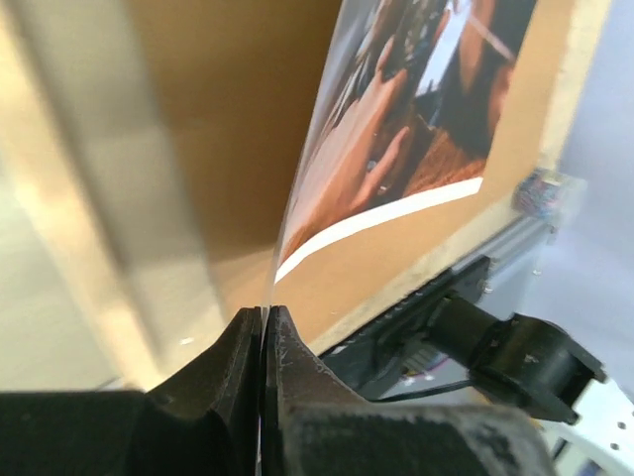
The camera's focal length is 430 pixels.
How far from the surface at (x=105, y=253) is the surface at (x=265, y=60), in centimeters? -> It's about 12.4 centimeters.
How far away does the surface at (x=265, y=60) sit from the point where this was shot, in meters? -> The depth is 0.214 meters.
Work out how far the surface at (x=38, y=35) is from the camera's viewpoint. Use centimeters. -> 14.6 centimeters from the camera.
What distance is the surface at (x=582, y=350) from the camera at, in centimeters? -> About 39.1 centimeters.
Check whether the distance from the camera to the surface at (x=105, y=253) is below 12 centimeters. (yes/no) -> No.
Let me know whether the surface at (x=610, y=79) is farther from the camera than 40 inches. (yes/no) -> No.
